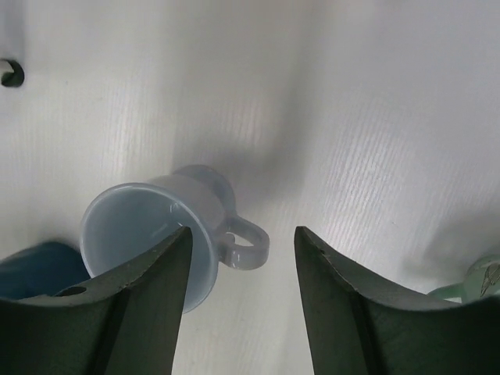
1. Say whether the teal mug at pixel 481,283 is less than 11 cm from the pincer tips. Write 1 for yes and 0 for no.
0
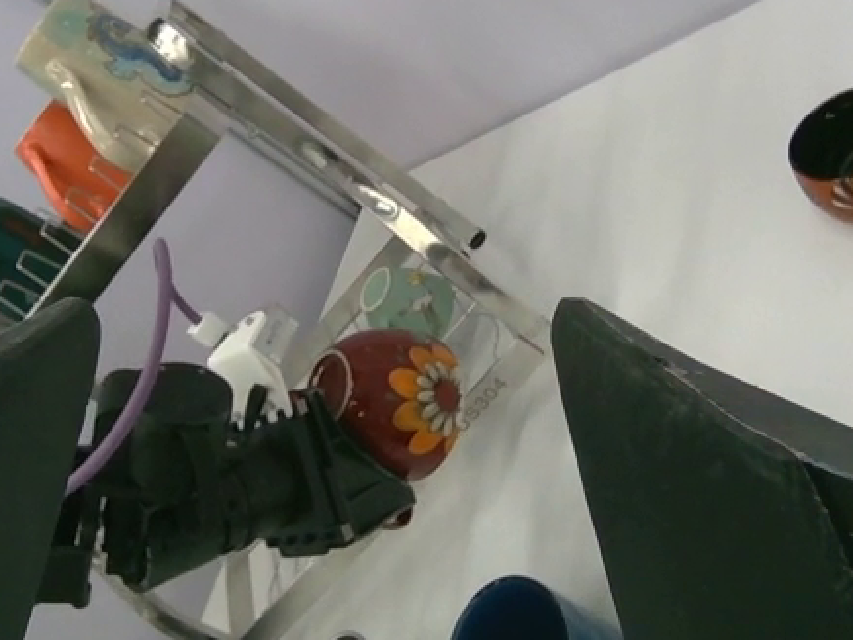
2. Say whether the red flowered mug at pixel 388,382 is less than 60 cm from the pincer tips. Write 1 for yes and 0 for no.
1
